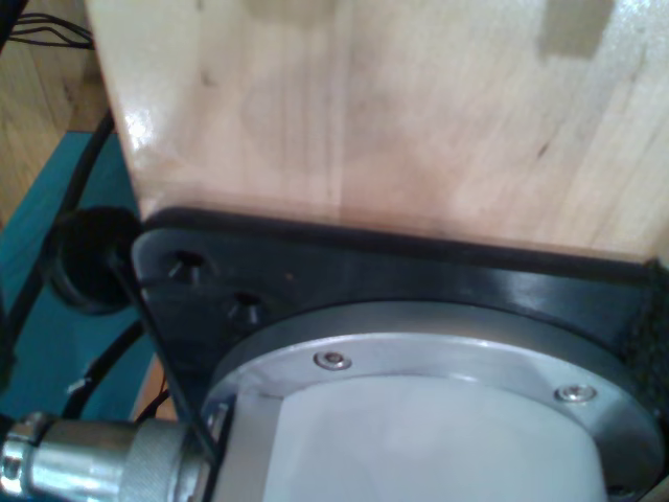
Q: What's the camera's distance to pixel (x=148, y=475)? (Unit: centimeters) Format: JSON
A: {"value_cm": 14.1}
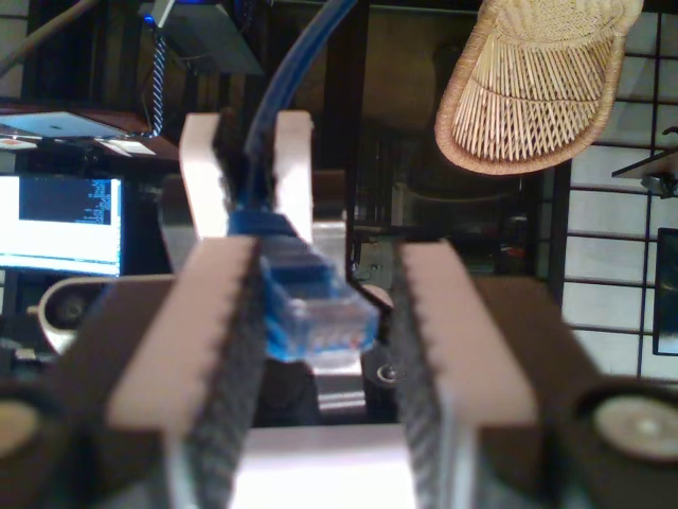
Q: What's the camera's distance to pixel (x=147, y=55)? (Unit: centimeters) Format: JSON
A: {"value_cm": 166.7}
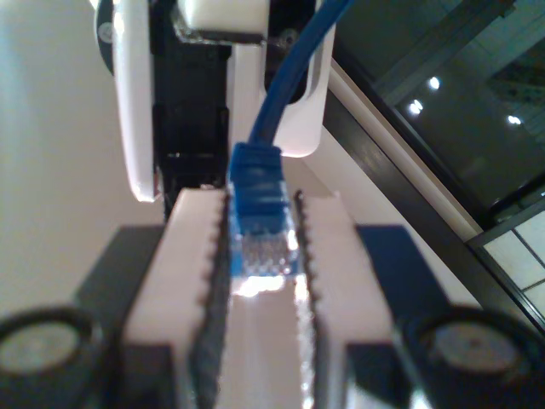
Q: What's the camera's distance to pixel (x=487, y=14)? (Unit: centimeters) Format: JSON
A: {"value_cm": 218.8}
